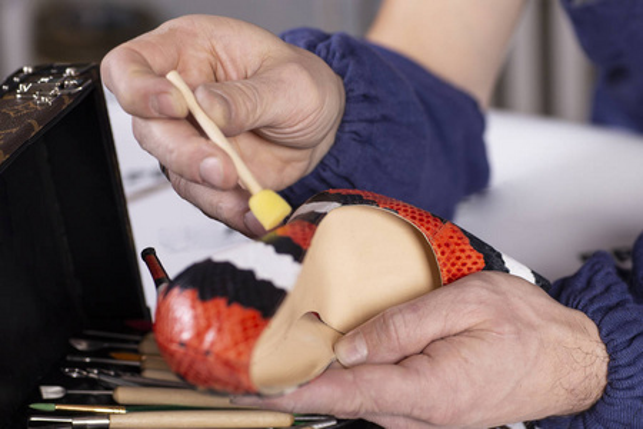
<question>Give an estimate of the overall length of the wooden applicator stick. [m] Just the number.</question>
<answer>0.098</answer>
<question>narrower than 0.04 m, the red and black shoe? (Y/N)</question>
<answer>N</answer>
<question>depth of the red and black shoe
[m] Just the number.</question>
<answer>0.618</answer>
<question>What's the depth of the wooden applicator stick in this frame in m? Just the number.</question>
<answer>0.613</answer>
